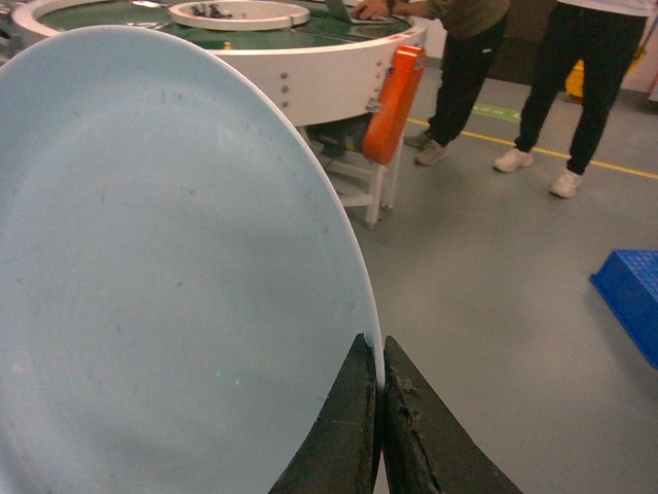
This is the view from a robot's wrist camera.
Operator: For this image, is pixel (633, 279) less than 2800mm away from the camera?
Robot: Yep.
Operator: Estimate the distance between the camera and pixel (160, 301). Measure in millimeters. Number only.
Robot: 129
Operator: How far away from the viewer does pixel (218, 95) sit (millimeters)? Number only.
Robot: 112
Operator: Measure the straight-line distance from pixel (160, 301) to pixel (242, 219). Measure in millimeters. Number only.
Robot: 39
Operator: Tell me the distance between the camera and pixel (614, 278). Measure in millimeters. Number only.
Robot: 1613
